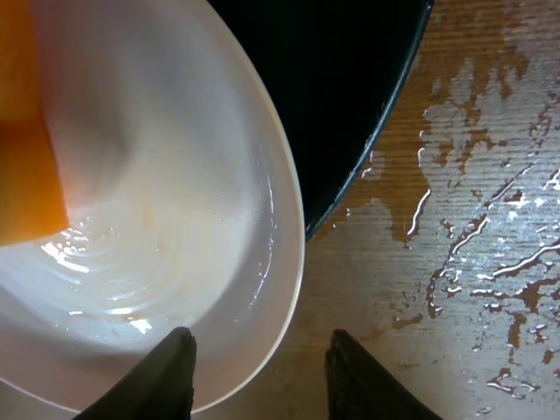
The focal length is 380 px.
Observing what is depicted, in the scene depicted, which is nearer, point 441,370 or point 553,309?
point 553,309

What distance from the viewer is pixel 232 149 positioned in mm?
125

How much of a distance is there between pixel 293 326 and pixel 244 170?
0.304ft

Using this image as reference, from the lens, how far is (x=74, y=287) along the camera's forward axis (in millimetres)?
162

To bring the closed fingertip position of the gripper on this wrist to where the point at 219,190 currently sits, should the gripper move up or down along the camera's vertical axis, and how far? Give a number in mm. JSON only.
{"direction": "up", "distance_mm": 41}

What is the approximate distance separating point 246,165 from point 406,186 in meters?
0.06

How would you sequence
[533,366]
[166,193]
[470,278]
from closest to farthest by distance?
[166,193]
[470,278]
[533,366]

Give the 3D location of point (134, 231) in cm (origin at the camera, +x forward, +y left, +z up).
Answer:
(14.6, 5.7, -0.9)

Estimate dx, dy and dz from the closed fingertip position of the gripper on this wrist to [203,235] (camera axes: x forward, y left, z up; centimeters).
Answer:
(4.7, 2.3, 2.5)

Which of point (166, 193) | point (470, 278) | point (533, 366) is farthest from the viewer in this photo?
point (533, 366)

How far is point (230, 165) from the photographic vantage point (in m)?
0.13

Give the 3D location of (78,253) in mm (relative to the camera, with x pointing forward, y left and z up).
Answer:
(154, 85, -18)

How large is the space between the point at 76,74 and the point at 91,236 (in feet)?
0.21

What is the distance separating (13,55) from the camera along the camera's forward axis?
110 mm

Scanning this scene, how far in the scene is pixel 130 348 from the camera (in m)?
0.17

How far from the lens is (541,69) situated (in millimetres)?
119

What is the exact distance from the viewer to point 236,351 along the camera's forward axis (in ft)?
0.48

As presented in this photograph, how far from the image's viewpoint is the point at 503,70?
120 millimetres

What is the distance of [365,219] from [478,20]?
2.95 inches

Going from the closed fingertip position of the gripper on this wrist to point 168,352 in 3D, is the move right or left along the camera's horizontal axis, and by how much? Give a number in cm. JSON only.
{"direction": "left", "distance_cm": 1.7}

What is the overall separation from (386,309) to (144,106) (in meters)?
0.13

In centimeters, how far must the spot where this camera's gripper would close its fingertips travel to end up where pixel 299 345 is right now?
10.3

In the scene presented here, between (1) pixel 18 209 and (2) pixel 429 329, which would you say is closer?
(1) pixel 18 209

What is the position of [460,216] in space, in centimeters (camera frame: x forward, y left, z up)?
(14.6, -6.8, -0.2)

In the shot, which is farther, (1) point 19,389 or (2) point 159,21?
(1) point 19,389

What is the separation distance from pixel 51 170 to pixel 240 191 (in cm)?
6.8

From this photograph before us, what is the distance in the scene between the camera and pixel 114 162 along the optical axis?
13.5cm
